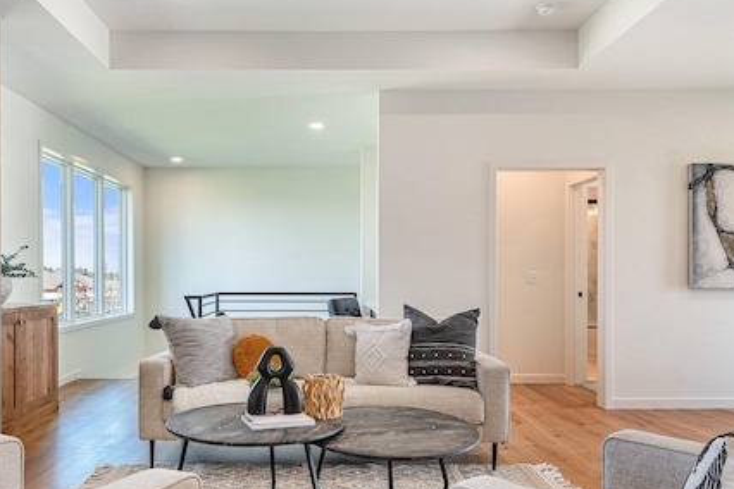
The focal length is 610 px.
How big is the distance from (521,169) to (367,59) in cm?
154

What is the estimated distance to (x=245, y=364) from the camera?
355cm

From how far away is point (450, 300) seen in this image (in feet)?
16.2

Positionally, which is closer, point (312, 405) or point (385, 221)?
point (312, 405)

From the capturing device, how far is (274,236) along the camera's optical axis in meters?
8.63

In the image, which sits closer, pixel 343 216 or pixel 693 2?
pixel 693 2

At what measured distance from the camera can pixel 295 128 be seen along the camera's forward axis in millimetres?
6280

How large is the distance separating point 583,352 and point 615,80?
2.48 metres

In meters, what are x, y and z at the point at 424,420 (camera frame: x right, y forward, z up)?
(0.26, 2.73, -0.80)

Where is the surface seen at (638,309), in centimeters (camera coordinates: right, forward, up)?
(216, 505, -53)

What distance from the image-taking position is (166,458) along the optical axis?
338 centimetres

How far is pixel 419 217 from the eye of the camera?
16.2ft

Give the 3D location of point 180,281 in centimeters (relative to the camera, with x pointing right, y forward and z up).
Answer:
(-269, 849, -53)

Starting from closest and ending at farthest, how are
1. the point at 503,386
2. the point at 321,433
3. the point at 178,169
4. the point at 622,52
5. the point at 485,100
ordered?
the point at 321,433
the point at 503,386
the point at 622,52
the point at 485,100
the point at 178,169

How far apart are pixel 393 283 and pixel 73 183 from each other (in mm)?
3619

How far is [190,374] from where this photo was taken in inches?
133

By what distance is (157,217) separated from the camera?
27.9ft

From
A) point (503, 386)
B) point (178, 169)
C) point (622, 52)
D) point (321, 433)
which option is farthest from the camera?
point (178, 169)

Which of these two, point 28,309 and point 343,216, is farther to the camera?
point 343,216

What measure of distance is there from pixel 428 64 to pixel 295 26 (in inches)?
39.1

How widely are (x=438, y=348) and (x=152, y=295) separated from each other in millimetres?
5946

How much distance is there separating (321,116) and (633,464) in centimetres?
461

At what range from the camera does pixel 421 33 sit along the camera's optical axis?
4510mm
